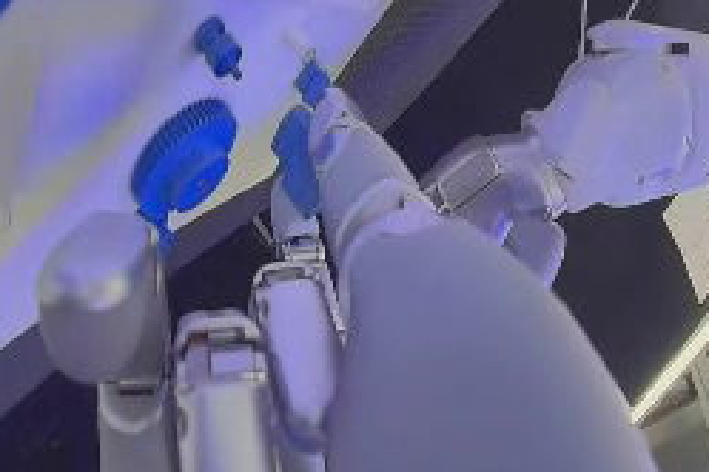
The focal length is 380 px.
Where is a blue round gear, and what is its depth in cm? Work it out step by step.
Pixel: (180, 163)
Edges: (141, 204), (232, 113)
Apparent size = √((232 − 141)² + (204 − 113)²) = 129 px
True size ≈ 5.7 cm
Depth = focal length × true size / apparent size = 380 × 5.7 / 129 = 16.8 cm
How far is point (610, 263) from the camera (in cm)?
102.5
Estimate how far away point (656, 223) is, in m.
0.99
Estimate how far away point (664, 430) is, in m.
2.75
